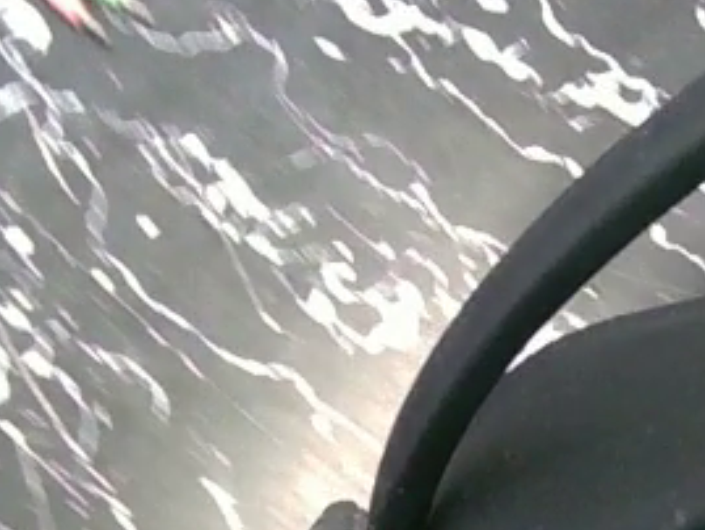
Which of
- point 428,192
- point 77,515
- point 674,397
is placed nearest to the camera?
point 674,397

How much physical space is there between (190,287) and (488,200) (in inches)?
4.73

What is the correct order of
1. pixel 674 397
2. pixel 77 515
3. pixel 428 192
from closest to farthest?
1. pixel 674 397
2. pixel 77 515
3. pixel 428 192

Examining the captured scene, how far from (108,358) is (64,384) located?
19 mm

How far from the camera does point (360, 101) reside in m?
0.46

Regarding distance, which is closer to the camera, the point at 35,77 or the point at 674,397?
the point at 674,397

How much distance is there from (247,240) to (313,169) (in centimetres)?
3.9

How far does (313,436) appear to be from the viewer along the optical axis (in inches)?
16.44

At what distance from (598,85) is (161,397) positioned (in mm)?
213

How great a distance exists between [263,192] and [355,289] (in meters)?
0.05

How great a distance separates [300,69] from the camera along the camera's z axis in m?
0.47

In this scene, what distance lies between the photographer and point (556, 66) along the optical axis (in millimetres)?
467

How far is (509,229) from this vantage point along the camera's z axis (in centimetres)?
44.4

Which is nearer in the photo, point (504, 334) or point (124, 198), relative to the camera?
point (504, 334)

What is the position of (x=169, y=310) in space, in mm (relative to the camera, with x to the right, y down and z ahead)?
(-68, 18, 435)

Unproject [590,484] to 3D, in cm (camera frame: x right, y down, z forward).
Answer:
(2.1, 1.9, 9.5)

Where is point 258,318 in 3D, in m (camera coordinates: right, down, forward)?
(-0.035, 0.021, 0.433)

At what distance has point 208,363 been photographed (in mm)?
428

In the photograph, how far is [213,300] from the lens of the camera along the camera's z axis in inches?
17.16

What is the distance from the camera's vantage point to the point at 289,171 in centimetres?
45.3

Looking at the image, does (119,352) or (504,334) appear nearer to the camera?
(504,334)

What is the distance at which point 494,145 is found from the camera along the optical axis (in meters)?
0.46

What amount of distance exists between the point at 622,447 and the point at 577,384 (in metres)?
0.01
